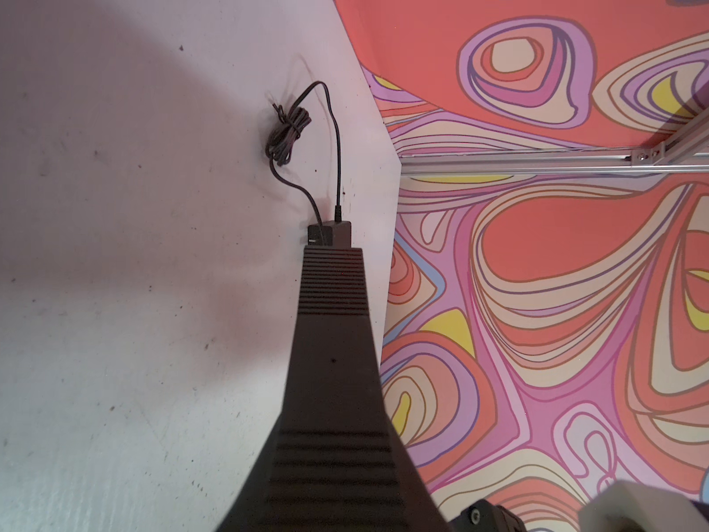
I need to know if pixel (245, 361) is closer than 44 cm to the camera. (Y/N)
Y
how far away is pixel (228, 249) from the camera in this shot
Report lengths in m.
0.184 m
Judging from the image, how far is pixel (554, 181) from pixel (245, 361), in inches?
26.2 in
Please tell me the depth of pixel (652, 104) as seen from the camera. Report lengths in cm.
46.6 cm
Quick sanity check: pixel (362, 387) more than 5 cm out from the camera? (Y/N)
Y
